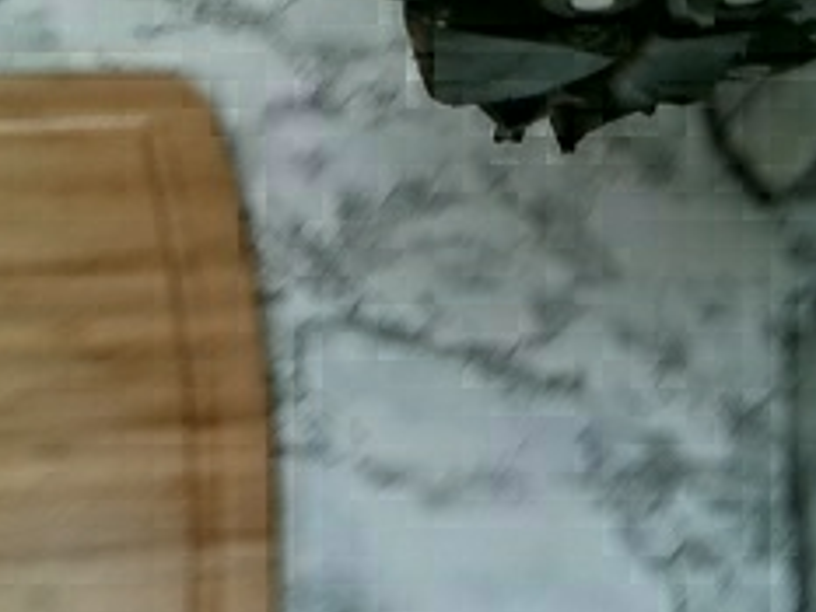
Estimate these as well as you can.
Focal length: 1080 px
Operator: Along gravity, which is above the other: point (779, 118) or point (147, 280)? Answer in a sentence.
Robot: It's point (779, 118).
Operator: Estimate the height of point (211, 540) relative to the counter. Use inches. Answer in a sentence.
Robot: It's 0.7 in up.
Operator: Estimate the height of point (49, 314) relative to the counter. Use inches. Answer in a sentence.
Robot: It's 0.7 in up.
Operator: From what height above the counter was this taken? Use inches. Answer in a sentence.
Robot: It's 14.1 in up.
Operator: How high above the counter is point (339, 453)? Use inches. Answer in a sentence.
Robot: Its height is 0.0 in.
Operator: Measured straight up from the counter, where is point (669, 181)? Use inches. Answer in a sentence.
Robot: It's 0.0 in up.
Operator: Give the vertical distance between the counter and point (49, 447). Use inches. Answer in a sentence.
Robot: It's 0.7 in up.
